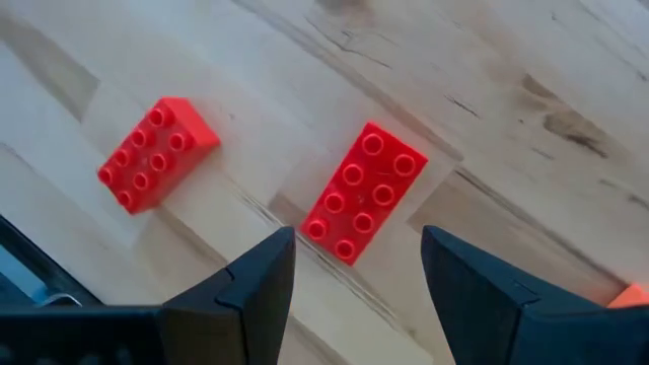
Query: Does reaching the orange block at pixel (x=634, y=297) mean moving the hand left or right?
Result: Right
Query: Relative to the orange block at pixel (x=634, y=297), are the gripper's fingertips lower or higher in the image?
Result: Higher
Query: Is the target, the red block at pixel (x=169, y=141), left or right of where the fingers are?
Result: Left
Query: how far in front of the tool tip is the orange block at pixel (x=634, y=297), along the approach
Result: 27 mm
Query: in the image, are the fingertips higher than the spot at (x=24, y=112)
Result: No
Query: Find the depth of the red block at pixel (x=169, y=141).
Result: 165 mm
